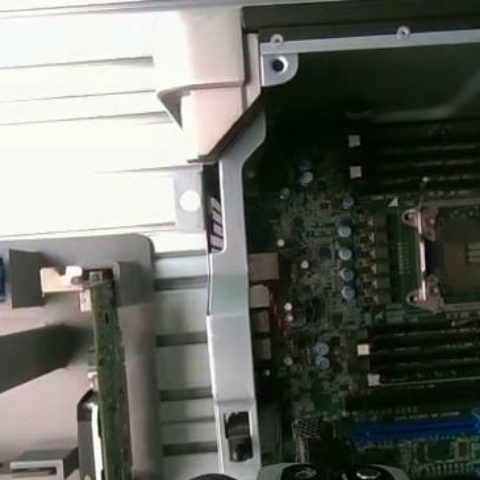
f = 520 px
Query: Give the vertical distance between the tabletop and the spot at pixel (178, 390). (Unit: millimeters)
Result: It's 0 millimetres up.
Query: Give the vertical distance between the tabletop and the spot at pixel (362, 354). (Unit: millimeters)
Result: Its height is 33 millimetres.
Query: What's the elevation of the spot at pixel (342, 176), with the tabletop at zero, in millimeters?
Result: It's 18 millimetres up.
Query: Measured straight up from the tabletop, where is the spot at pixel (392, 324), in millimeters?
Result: Its height is 17 millimetres.
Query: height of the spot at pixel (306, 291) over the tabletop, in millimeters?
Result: Its height is 16 millimetres.
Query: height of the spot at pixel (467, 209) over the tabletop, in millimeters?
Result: Its height is 16 millimetres.
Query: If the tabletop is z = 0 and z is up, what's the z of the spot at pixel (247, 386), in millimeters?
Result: It's 166 millimetres up.
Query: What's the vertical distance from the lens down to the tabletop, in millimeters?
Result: The camera is at 369 millimetres.
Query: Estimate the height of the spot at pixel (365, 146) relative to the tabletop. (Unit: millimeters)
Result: It's 22 millimetres up.
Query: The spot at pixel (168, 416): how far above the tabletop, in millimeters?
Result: It's 0 millimetres up.
